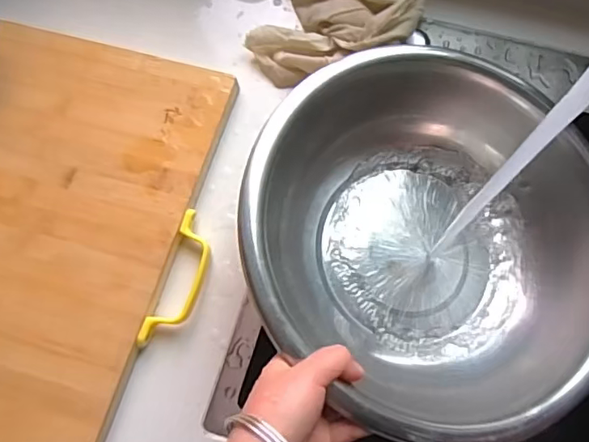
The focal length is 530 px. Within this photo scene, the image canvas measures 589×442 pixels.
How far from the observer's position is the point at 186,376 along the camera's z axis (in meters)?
0.507

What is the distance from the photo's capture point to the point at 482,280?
537 millimetres

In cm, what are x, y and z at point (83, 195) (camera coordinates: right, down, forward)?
(-19.6, -2.7, 53.9)

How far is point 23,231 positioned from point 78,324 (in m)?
0.099

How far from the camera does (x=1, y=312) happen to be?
0.527 m

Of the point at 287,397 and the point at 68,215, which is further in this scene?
the point at 68,215

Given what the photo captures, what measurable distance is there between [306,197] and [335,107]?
0.095m

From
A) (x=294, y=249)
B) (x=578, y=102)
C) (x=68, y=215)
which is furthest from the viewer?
(x=68, y=215)

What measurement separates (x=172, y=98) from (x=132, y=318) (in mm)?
216

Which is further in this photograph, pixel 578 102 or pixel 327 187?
pixel 327 187

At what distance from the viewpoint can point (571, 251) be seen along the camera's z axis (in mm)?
478

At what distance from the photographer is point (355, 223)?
536 mm

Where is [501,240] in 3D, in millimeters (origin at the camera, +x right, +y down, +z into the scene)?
(218, 21, 542)

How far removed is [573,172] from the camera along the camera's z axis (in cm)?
47.9

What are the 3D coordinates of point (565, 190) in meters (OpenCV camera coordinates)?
(0.260, -0.028, 0.483)

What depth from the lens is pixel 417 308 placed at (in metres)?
0.522

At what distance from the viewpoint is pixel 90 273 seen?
1.714 feet

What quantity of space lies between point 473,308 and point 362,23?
0.307 meters

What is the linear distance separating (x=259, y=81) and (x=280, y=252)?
199mm

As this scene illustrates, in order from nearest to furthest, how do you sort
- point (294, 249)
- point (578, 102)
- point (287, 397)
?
point (578, 102) → point (287, 397) → point (294, 249)

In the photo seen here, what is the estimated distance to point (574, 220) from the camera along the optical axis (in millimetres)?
480

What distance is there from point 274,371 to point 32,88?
0.393 m

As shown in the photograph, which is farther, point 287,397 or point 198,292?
point 198,292
